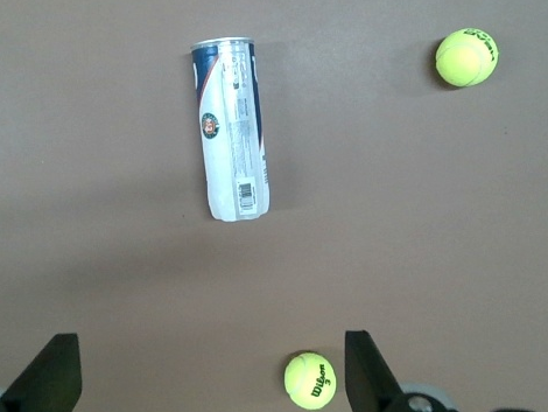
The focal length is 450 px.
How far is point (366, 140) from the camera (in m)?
0.57
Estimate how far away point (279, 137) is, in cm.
57.5
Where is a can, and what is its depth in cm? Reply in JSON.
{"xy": [225, 79], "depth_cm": 49.8}
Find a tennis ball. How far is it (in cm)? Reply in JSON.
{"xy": [466, 56], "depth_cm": 50.5}
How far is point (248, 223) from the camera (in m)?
0.60
